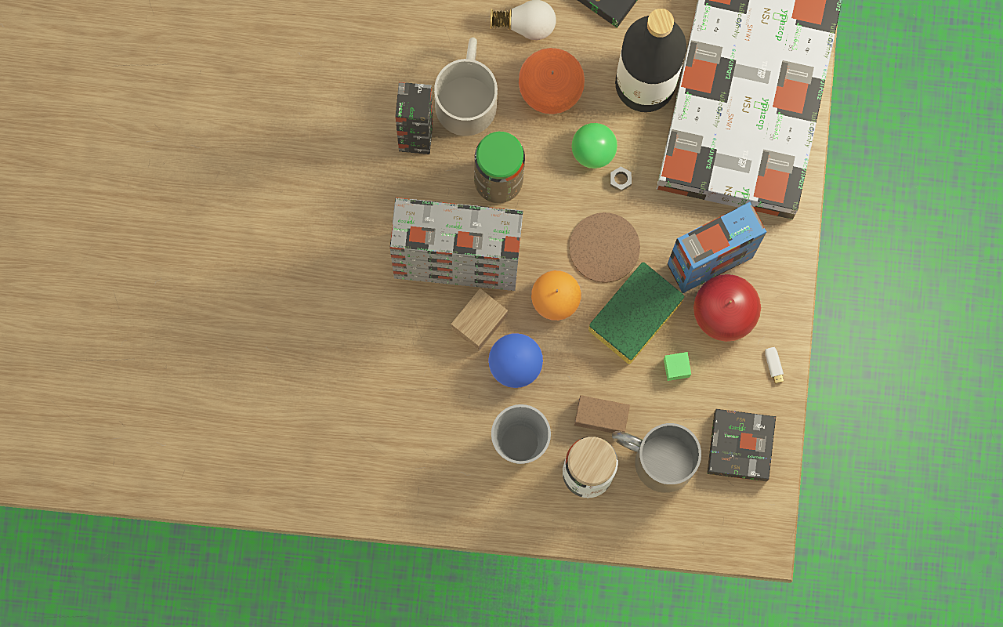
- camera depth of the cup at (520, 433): 3.65 meters
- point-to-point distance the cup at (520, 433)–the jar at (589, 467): 0.16 meters
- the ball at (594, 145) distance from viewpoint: 3.65 meters
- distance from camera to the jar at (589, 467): 3.51 meters
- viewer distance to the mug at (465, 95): 3.72 meters
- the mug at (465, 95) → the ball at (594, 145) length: 0.18 meters
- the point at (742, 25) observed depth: 3.68 meters
